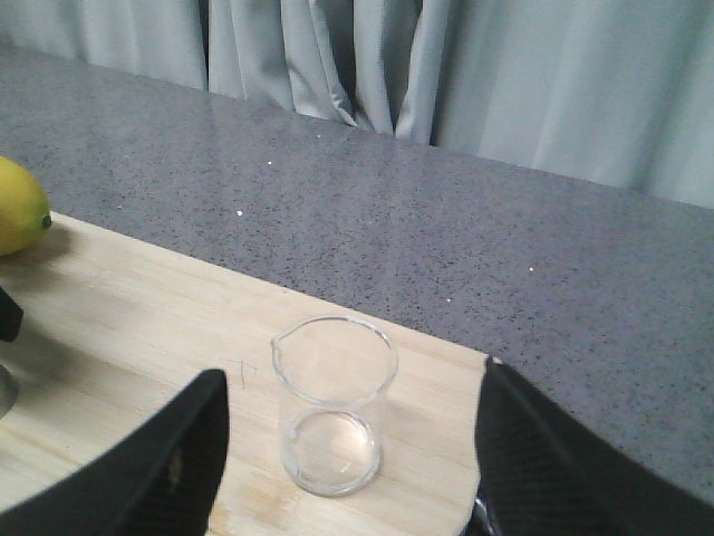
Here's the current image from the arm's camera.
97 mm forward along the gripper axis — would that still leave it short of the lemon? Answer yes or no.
yes
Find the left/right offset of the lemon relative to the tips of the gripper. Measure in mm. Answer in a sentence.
The left/right gap between the gripper fingers and the lemon measures 197 mm to the left.
